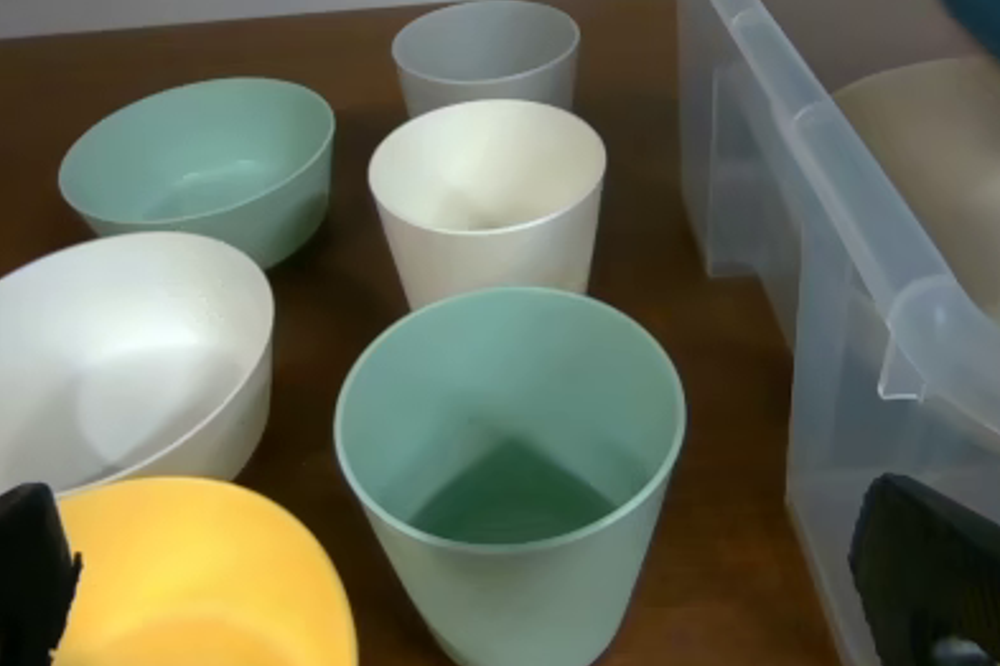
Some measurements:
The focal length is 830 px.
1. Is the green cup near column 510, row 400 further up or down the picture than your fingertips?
Up.
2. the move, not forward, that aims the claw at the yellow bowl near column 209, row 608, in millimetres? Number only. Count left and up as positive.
(+74, -126)
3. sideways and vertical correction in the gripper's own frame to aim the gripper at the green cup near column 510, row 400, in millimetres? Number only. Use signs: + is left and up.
(-11, -72)
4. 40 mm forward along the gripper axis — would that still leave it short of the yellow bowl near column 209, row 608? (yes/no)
Yes.
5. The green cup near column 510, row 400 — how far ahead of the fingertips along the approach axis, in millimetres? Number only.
117
